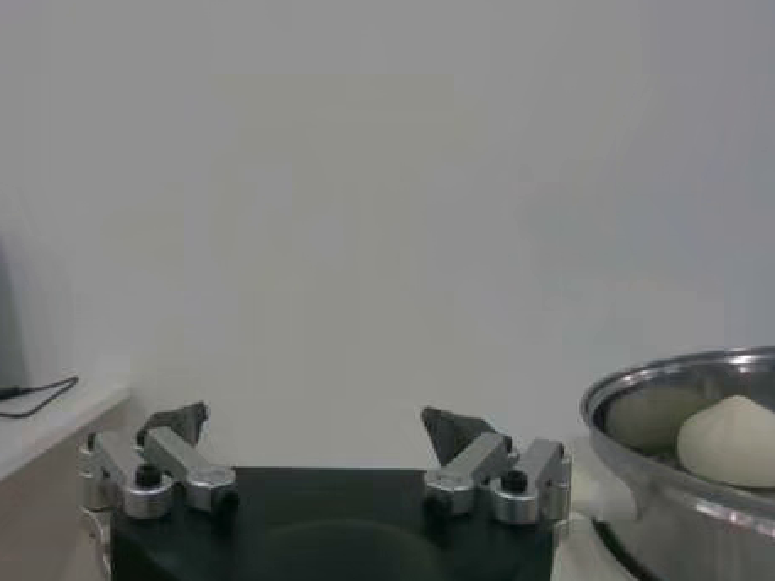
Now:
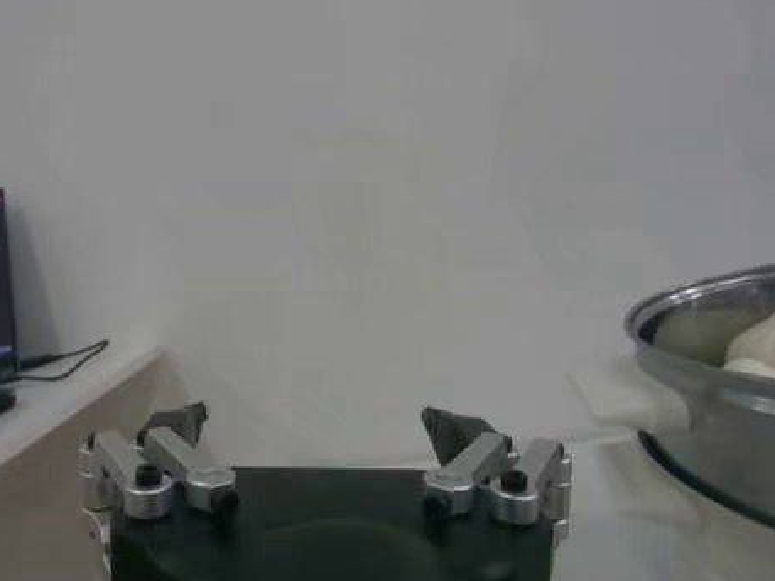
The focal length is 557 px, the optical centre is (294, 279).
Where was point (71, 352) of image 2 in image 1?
[40, 386]
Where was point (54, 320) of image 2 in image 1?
[25, 352]
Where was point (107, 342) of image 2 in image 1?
[77, 378]
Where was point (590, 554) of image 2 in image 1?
out of view
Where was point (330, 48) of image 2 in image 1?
[316, 105]
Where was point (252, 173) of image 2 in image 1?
[233, 219]
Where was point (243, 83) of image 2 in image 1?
[230, 132]
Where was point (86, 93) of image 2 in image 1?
[75, 130]
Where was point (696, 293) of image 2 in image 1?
[650, 374]
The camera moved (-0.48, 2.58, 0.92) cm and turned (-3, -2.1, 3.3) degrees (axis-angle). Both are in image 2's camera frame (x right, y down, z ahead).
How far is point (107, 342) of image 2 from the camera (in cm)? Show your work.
Match in image 1: (77, 378)
Lens distortion: small
Corrected for the turn = (77, 378) rotated by (3, 2.1, -3.3) degrees = (107, 359)
Shift in y = 359 - 342 = 17 px
Pixels from centre = 359 - 279 = 80 px
Depth = (focal length × move down - pixels from centre × move ahead) / shift = (557 × 2.58 - 80 × 0.92) / 17 = (1437.06 - 73.6) / 17 = 1363.46 / 17 = 80.2 cm
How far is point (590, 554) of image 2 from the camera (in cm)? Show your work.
Match in image 1: out of view, so can't triangulate
Depth ≈ 48.3 cm
